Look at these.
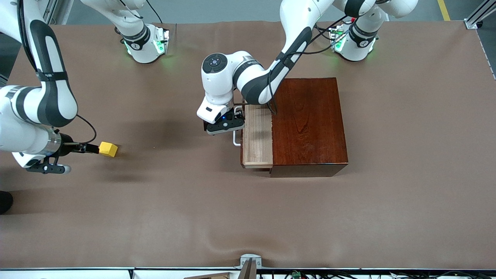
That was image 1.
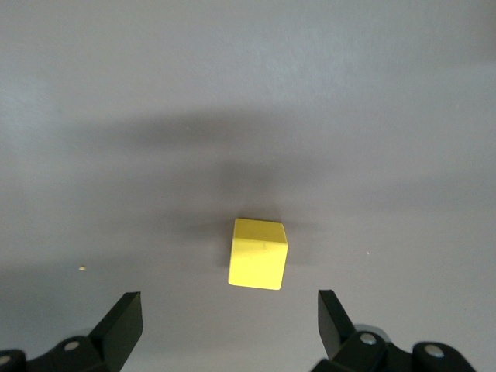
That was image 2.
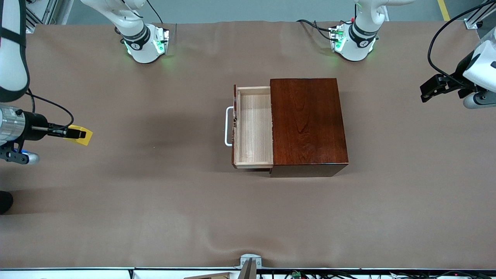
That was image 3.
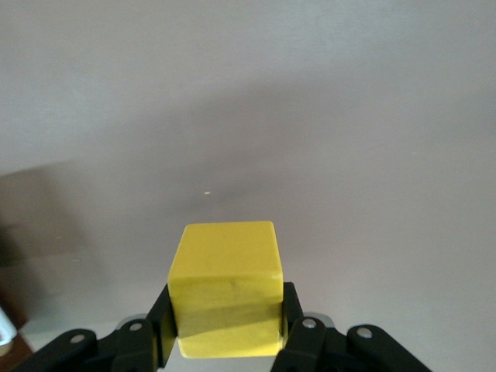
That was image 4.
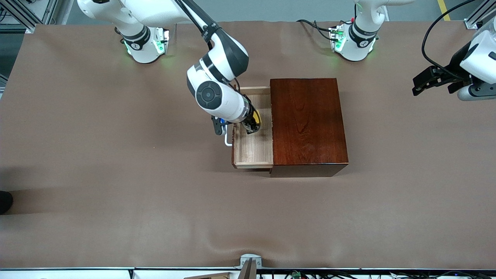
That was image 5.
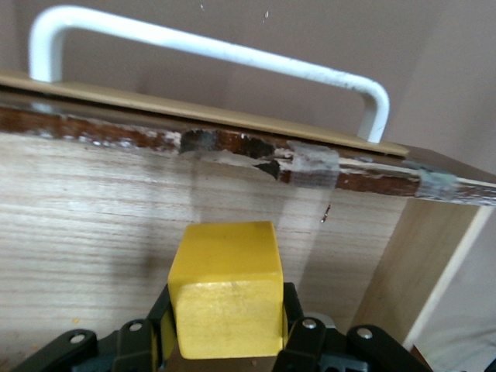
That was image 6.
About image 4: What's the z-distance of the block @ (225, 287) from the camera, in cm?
Approximately 12.5 centimeters
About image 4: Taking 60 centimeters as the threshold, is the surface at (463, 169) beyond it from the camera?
Nope
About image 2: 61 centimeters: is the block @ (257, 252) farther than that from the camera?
Nope
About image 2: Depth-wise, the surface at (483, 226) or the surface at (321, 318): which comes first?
The surface at (321, 318)
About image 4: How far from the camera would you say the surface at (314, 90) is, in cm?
Approximately 40.5 centimeters
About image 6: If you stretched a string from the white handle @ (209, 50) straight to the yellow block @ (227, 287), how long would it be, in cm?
Approximately 9.9 centimeters
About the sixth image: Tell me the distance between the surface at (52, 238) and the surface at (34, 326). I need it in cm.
Approximately 7.6 centimeters
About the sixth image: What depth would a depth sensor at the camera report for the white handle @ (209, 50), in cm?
Approximately 12.5 centimeters
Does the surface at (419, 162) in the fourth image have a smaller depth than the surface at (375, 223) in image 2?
Nope
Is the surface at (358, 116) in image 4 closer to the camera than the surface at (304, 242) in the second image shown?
Nope
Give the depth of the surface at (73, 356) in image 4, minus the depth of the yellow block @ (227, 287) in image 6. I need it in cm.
-2.6 centimeters
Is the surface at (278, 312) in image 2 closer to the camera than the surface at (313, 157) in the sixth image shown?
Nope
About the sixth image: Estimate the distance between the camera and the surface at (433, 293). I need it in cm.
Approximately 18.9 centimeters
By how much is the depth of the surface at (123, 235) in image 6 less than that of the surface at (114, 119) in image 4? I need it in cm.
26.7 centimeters
